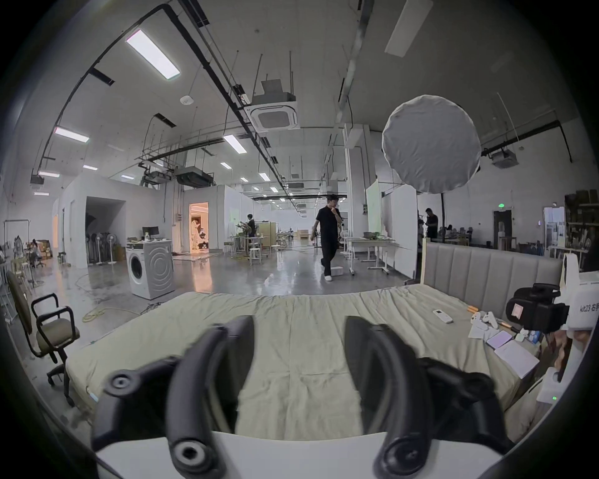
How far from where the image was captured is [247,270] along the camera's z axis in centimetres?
433.4

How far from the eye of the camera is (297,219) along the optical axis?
7998 millimetres

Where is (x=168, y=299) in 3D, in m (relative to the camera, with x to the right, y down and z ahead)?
(-1.882, 0.854, 2.015)

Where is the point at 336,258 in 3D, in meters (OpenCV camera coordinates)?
(1.203, 0.598, 5.741)

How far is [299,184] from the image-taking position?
823.6cm

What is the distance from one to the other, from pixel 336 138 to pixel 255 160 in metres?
3.758

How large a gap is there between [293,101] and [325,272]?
3.354 m

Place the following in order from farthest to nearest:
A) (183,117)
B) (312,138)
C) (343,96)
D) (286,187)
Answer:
(286,187), (312,138), (183,117), (343,96)

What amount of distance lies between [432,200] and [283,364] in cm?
914.6

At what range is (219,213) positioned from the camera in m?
6.997

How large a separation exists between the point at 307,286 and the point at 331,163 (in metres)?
6.531

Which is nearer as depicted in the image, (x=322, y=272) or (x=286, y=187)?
(x=322, y=272)

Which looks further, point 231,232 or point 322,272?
point 231,232

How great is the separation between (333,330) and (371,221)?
4.300 m

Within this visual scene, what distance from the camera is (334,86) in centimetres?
391.4

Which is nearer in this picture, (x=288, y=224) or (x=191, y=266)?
(x=191, y=266)

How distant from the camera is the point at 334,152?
7.269m

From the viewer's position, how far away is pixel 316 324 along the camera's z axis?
816mm

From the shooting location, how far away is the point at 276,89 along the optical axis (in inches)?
156.66

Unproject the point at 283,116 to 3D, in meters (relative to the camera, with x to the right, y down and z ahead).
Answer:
(-0.323, -2.493, 3.002)

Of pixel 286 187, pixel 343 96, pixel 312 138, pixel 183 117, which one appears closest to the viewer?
pixel 343 96

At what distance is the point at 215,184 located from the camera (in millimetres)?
7210

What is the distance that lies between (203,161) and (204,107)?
9.001 ft
